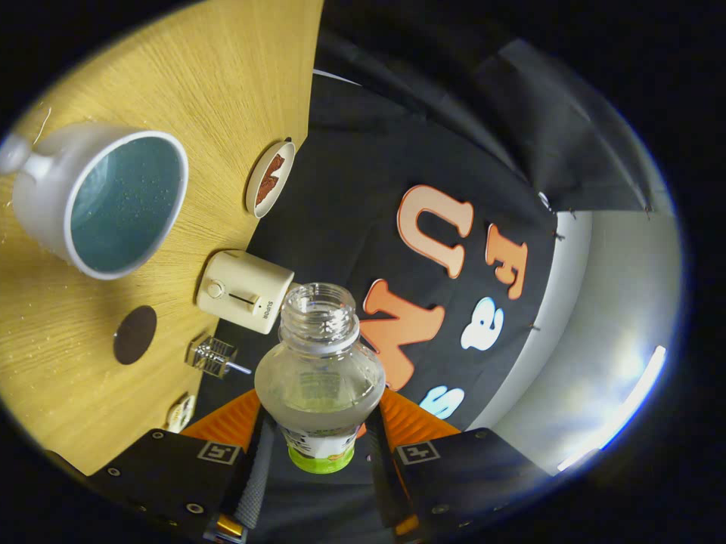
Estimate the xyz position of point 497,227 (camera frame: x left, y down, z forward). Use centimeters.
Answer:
(-57.2, -21.2, 91.6)

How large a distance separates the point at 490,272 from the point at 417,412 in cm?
93.1

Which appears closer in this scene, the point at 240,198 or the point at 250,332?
the point at 240,198

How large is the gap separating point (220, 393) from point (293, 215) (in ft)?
2.202

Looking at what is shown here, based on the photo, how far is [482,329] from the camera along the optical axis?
88.1cm

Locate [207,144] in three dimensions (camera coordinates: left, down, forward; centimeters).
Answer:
(16.9, -17.4, 20.8)

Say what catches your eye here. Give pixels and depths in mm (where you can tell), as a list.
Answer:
- small plate [270,179]: 480 mm
- cream boxy appliance [244,291]: 361 mm
- wood-grain tabletop [58,377]
- wide white cup [100,200]
- clear plastic bottle [321,371]
- round dark coaster [134,335]: 197 mm

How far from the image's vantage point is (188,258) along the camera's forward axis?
0.979 ft

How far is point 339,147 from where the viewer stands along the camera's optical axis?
28.12 inches

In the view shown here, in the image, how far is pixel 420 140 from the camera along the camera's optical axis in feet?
2.658

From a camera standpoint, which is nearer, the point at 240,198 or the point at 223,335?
the point at 240,198

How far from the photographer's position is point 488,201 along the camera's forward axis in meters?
0.906

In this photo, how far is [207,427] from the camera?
6.9 centimetres

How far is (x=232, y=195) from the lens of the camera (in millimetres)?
363

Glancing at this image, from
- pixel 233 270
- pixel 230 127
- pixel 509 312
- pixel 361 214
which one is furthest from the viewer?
pixel 509 312

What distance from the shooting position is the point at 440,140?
84.1 centimetres

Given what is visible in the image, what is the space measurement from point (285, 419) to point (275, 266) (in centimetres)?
38.4

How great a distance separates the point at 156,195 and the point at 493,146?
1274 millimetres
